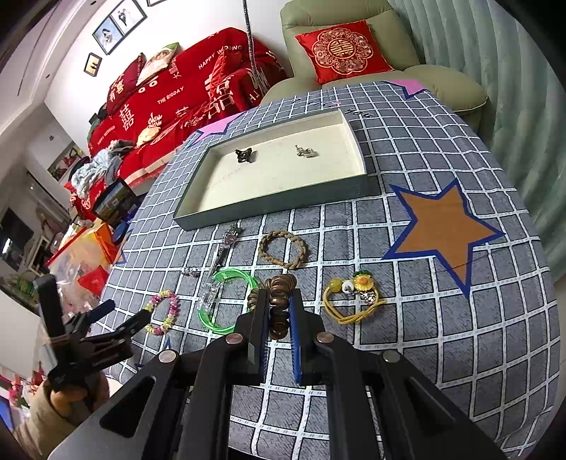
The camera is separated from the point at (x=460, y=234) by seventeen centimetres.
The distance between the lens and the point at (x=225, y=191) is thirty-six centimetres.
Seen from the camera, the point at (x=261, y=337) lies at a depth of eight centimetres.
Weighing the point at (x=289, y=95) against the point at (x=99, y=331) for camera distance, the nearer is the point at (x=99, y=331).
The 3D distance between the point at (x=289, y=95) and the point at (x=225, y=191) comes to sixty-four centimetres.
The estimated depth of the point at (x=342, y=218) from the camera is twenty-four centimetres.
